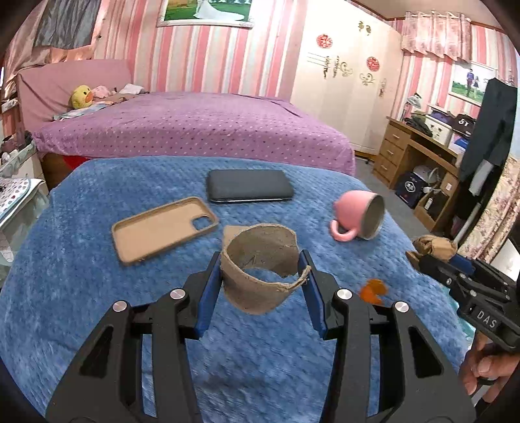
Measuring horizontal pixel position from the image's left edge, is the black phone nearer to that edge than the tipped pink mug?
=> yes
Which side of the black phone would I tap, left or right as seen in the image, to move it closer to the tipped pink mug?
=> left
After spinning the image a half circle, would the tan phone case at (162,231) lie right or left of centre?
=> right
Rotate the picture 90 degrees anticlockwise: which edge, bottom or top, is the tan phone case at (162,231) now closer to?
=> bottom
